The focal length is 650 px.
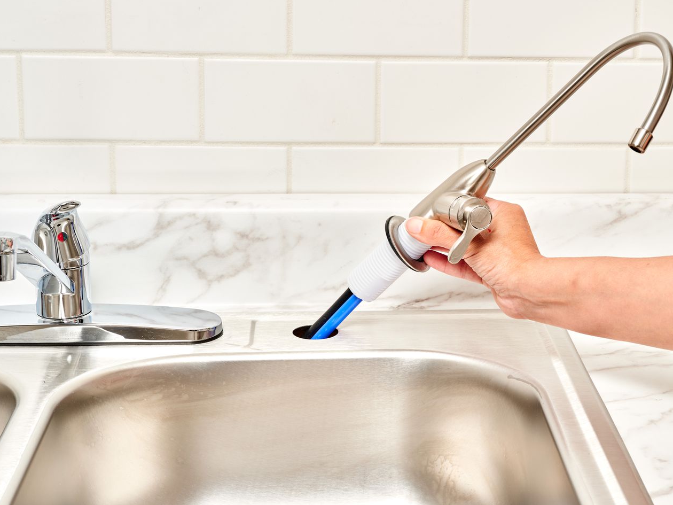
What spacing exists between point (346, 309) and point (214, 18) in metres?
0.36

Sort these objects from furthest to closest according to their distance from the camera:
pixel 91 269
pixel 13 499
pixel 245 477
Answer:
pixel 91 269 > pixel 245 477 > pixel 13 499

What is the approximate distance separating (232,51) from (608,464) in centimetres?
55

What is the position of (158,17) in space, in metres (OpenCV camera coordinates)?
(-0.20, -0.26, 0.71)

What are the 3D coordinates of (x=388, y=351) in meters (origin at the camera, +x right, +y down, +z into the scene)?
(0.05, 0.09, 0.61)

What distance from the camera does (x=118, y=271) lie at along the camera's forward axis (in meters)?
0.72

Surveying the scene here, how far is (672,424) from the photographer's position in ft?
1.67

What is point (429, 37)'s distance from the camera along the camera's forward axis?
0.74 m

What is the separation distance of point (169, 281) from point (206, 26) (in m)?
0.29

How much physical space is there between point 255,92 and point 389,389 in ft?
1.19

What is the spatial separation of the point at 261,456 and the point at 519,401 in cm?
24

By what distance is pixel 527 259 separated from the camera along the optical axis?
1.80 ft

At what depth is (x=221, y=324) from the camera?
660 millimetres

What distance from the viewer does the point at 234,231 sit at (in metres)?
0.72

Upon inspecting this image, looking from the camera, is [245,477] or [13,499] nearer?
[13,499]

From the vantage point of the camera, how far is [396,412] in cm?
61

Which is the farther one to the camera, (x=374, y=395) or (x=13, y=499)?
(x=374, y=395)

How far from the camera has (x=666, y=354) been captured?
642mm

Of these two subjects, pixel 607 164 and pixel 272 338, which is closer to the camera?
pixel 272 338

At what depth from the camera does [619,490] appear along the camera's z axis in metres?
0.41

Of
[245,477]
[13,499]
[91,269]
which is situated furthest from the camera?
[91,269]

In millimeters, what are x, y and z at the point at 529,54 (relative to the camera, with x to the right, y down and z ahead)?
(222, -228, 746)

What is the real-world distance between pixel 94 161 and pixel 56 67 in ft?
0.36
